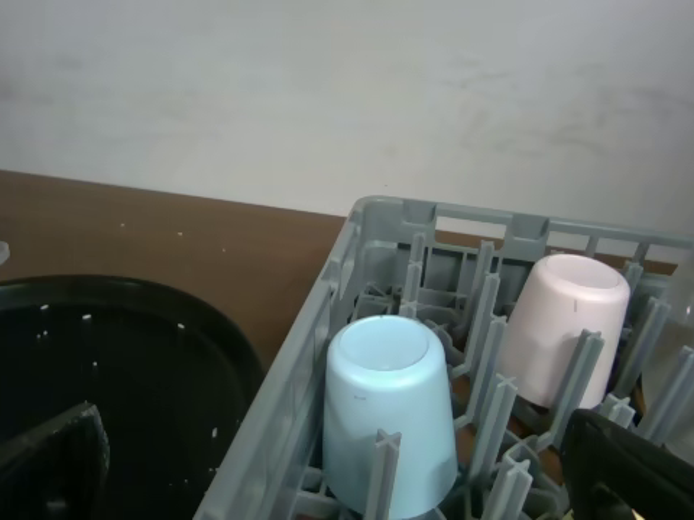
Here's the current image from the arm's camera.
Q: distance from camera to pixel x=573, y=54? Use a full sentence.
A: Judging by eye, pixel x=573, y=54 is 50.7 centimeters from the camera.
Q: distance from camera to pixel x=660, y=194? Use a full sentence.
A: Judging by eye, pixel x=660, y=194 is 55.3 centimeters from the camera.
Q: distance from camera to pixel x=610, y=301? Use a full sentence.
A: Judging by eye, pixel x=610, y=301 is 28.4 centimeters from the camera.
